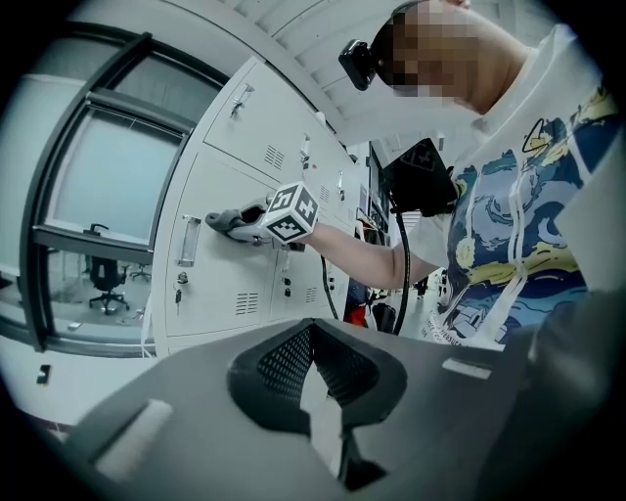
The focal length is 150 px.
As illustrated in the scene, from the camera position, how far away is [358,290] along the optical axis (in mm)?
1184

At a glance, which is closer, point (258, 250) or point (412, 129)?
point (258, 250)

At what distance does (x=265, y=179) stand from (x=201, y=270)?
0.295 meters

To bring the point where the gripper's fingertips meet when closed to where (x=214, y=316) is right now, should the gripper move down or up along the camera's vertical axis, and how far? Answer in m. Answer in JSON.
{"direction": "down", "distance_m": 0.113}

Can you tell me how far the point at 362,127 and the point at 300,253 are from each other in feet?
5.383

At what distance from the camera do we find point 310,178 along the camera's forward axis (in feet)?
1.771

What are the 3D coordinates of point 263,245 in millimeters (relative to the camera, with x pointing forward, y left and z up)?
(408, 139, 11)

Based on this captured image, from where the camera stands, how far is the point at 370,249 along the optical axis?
0.332 metres

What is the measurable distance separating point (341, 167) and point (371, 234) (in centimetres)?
90.0

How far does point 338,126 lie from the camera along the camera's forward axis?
1.319 m

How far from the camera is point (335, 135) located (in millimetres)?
1366

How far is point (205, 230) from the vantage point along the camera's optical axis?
28.8 cm

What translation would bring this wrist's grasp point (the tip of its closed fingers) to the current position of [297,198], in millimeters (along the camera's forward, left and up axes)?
(118, 32, 134)

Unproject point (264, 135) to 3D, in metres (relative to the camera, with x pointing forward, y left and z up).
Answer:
(0.371, 0.145, 0.343)

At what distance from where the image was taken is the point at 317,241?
1.055ft

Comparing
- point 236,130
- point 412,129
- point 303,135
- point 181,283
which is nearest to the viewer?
point 181,283

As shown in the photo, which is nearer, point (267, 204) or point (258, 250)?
point (267, 204)

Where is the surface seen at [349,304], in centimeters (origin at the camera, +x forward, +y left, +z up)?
(128.9, -34.0, -51.6)

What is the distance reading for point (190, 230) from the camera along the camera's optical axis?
26.1 centimetres

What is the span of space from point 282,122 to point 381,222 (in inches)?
132.08

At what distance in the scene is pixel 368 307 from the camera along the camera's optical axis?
146.2 centimetres

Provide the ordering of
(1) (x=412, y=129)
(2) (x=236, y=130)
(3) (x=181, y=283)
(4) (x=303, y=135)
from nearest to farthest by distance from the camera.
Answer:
(3) (x=181, y=283) → (2) (x=236, y=130) → (4) (x=303, y=135) → (1) (x=412, y=129)

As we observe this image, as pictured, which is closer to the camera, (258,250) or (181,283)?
(181,283)

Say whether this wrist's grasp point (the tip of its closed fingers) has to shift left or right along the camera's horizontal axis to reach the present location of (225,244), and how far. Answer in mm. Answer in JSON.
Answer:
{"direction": "left", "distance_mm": 217}

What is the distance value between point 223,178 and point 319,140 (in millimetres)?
472

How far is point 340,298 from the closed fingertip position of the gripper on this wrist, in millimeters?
730

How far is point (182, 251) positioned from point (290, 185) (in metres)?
0.263
